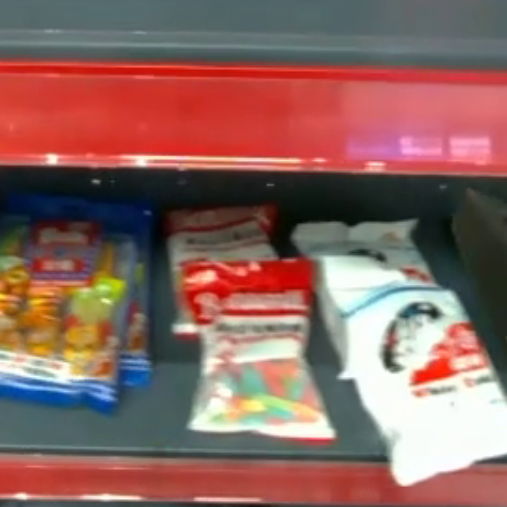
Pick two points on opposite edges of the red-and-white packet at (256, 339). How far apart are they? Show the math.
Real span ≈ 14.1 cm
Edges: (252, 262), (262, 433)
Apparent span = √((262 − 252)² + (433 − 262)²) = 171 px
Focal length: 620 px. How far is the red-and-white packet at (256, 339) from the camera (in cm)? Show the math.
Depth = focal length × real span / apparent span = 620 × 14.1 / 171 = 51.1 cm
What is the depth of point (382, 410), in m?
0.47
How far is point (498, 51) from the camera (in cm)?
20.1
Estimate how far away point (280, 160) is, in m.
0.21
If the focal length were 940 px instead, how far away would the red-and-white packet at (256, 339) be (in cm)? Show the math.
Depth = focal length × real span / apparent span = 940 × 14.1 / 171 = 77.5 cm
